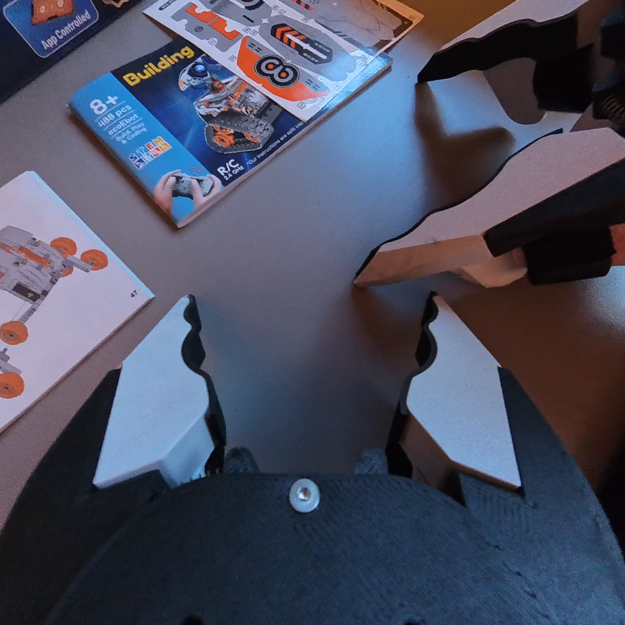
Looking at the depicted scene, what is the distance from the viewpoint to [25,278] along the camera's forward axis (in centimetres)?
15.0

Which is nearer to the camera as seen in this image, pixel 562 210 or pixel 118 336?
pixel 562 210

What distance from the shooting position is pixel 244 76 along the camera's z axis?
7.12 inches

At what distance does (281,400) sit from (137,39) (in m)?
0.277

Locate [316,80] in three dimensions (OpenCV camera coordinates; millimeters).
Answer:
(3, -158, 179)

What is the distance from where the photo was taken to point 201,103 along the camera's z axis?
0.574 feet

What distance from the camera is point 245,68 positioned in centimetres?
18.2

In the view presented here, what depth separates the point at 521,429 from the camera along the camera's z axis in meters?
0.065

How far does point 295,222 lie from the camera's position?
15.8cm

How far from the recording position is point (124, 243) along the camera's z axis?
0.156m

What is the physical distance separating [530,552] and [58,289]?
216mm

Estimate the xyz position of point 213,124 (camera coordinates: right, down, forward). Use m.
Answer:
(-0.065, -0.122, 0.171)

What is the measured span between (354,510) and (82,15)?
1.065 feet

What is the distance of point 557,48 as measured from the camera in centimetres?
11.4

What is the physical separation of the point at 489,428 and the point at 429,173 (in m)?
0.155

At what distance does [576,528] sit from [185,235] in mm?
187

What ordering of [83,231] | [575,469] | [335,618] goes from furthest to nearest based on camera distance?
1. [83,231]
2. [575,469]
3. [335,618]

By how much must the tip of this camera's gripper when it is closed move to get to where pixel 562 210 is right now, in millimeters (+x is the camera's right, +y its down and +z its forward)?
(76, -16, -74)

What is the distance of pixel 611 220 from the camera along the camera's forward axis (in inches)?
3.00

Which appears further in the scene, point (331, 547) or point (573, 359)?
point (573, 359)

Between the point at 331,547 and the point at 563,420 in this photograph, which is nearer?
the point at 331,547

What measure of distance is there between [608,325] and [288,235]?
18.2 cm

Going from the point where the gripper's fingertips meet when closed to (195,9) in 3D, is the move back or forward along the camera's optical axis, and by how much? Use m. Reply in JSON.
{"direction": "forward", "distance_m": 0.043}

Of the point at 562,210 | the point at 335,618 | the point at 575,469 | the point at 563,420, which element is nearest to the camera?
the point at 335,618

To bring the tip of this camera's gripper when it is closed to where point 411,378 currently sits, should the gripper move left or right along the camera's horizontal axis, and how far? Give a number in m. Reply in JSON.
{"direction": "right", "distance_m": 0.031}

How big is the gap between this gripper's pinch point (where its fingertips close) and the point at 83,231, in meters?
0.141

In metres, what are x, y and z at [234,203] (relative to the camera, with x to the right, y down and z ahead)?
(-0.048, -0.067, 0.161)
